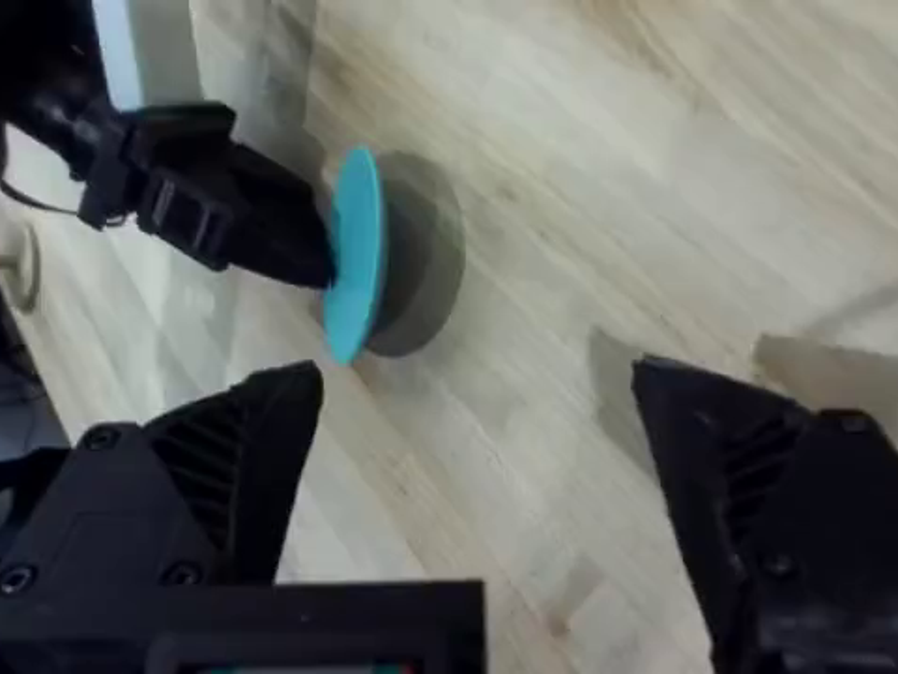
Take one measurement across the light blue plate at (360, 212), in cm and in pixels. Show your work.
Real span ≈ 10.8 cm
Edge pixels: (347, 364), (368, 148)
Span in pixels = sqrt((368 - 347)^2 + (364 - 148)^2) = 217 px
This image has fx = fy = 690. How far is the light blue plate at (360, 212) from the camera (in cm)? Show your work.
Depth = focal length * real span / span in pixels = 690 * 10.8 / 217 = 34.3 cm
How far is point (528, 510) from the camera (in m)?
0.328
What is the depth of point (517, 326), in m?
0.328
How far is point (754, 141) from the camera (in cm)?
25.5
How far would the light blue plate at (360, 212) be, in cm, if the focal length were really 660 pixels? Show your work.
Depth = focal length * real span / span in pixels = 660 * 10.8 / 217 = 32.8 cm
